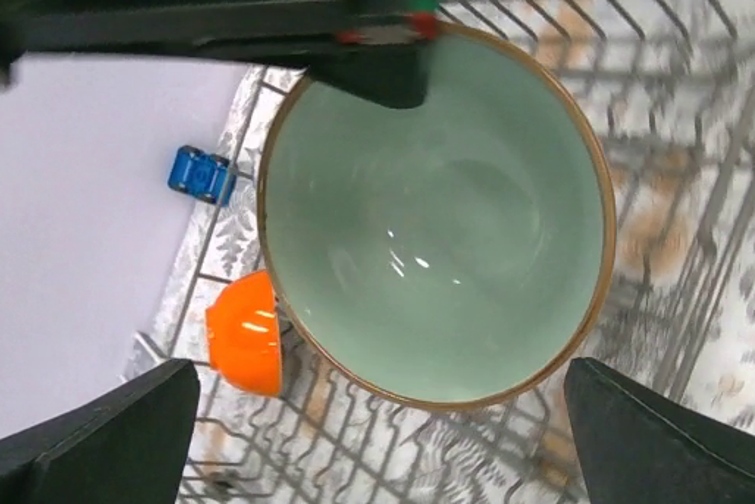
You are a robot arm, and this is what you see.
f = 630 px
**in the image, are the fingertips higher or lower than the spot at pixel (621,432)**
Higher.

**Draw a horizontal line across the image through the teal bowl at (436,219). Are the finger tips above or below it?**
Below.

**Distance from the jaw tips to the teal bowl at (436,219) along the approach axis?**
Roughly 84mm.

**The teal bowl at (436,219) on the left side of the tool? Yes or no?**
No.

